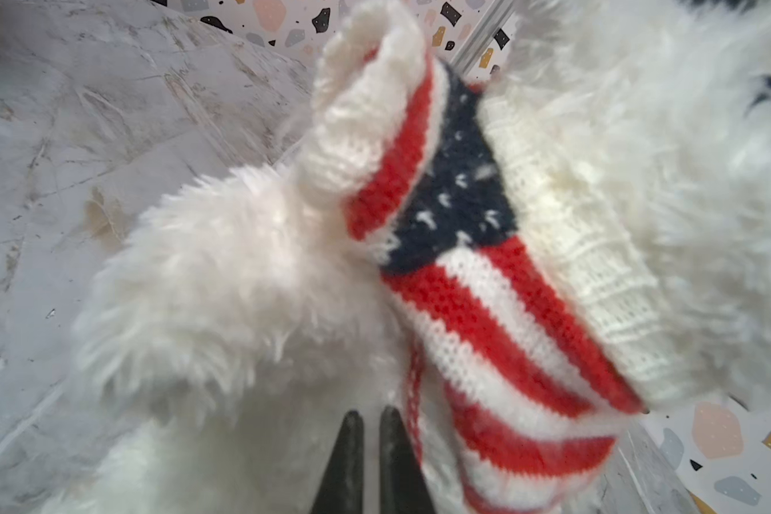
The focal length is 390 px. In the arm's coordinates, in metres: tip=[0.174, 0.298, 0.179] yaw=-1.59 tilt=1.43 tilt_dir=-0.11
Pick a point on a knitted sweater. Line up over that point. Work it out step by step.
Knitted sweater: at (516, 278)
Going straight down, the gripper lands at: (368, 429)
Gap right in the image ≈ 0.008 m
Gap up in the image ≈ 0.010 m
Image right, in the arm's axes = (cos(yaw), sin(yaw)) = (cos(-1.59), sin(-1.59)) = (-0.019, -1.000)
Image up, in the arm's axes = (-sin(yaw), cos(yaw)) = (1.000, -0.019)
Move = gap right · image right + gap up · image up = 0.008 · (-0.019, -1.000) + 0.010 · (1.000, -0.019) = (0.010, -0.008) m
Target = tip + move = (0.174, 0.298) + (0.010, -0.008) = (0.184, 0.290) m
Distance to move = √(0.010² + (-0.008)²) = 0.013 m
Lined up before the move (within 0.02 m)? 0.013 < 0.02, so yes
